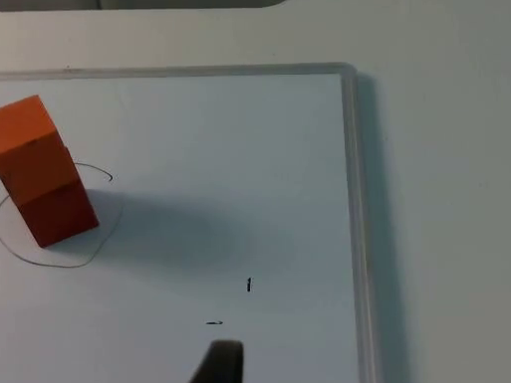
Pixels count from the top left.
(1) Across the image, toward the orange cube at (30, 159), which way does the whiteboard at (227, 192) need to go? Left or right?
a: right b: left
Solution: b
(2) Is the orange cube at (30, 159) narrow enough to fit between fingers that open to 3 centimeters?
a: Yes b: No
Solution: b
